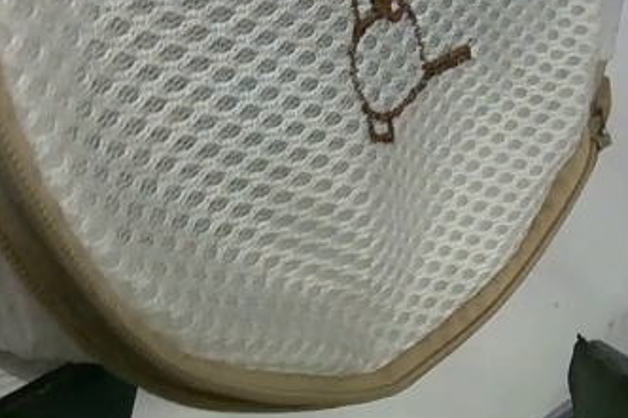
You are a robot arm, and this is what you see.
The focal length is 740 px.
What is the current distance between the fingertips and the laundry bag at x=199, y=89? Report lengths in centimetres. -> roughly 6.5 cm
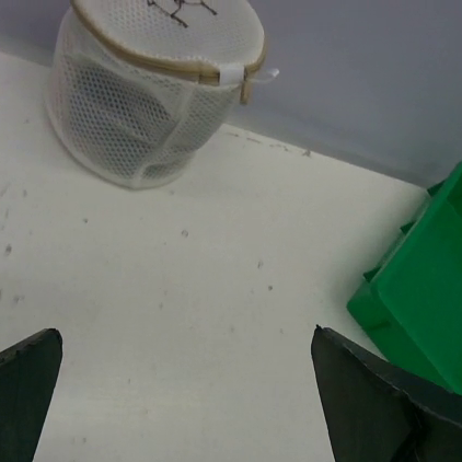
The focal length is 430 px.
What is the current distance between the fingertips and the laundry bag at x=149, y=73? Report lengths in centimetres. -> roughly 22.4 cm
